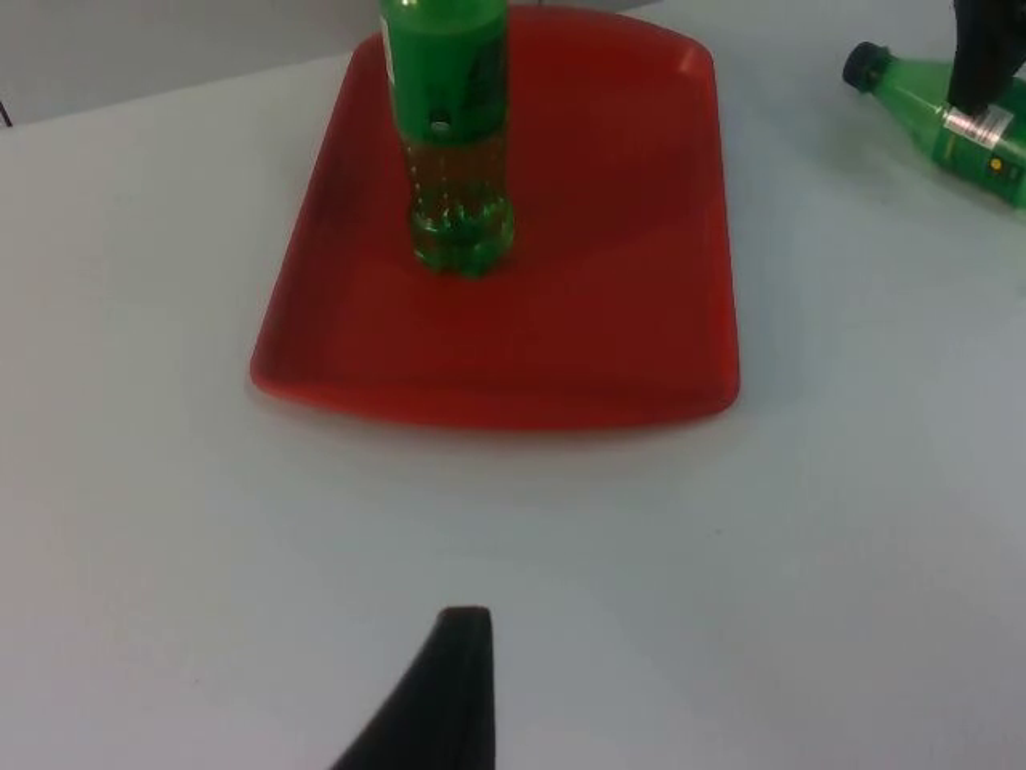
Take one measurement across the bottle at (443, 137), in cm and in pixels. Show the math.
Physical size ≈ 5.4 cm
Opposite edges: (401, 139), (505, 135)
Size in the image = √((505 - 401)² + (139 - 135)²) = 104 px
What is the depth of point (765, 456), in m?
0.490
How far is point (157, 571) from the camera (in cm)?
45.1
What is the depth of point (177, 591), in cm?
44.5
